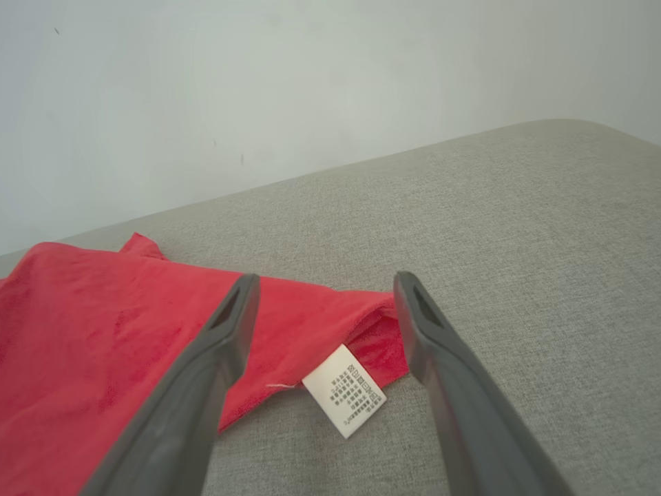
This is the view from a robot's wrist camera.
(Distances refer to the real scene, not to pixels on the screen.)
Next, the distance between pixel (x=412, y=475) and pixel (x=46, y=379). Answer in a sentence.
It comes to 216 mm.
Which of pixel (x=444, y=393) or pixel (x=425, y=41) is the shorter distance from the camera? Answer in a sentence.
Pixel (x=444, y=393) is nearer.
From this vantage point, how far off is pixel (x=46, y=379)? Answer in a sentence.
The depth is 195 mm.
Pixel (x=653, y=110) or pixel (x=412, y=475), farther from camera? Answer in a sentence.
Pixel (x=653, y=110), it's more distant.
Pixel (x=615, y=191) closer than 110 mm to the lens? Return a boolean.
False
is pixel (x=146, y=136) closer than 1000 mm to the camera
Return a boolean.
True
